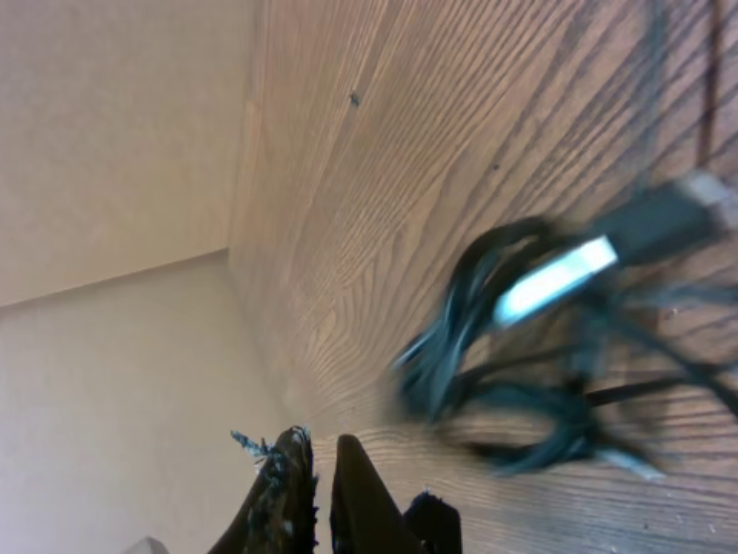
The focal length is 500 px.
* **measured depth of the point at column 85, row 473:** 0.781 m
* **the point at column 209, row 294 distance from viewpoint:** 0.954 m
* **the point at column 686, row 327 depth estimate:** 0.184 m
* **the point at column 474, row 443 observed depth:** 0.339 m
* **the point at column 720, row 408 observed depth:** 0.183 m
